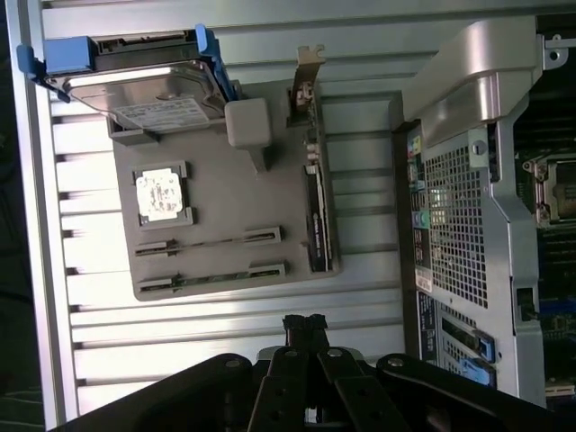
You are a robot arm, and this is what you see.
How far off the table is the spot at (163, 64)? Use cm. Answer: 15.4
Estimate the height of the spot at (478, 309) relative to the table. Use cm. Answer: 12.8
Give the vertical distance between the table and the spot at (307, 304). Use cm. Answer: 0.0
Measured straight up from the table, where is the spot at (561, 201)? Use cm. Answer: 1.9
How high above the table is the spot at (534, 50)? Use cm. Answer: 16.8
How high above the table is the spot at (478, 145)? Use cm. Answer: 15.2
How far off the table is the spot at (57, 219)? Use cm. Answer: 0.0
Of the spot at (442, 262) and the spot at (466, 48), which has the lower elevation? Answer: spot at (442, 262)
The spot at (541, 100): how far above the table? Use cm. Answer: 2.0
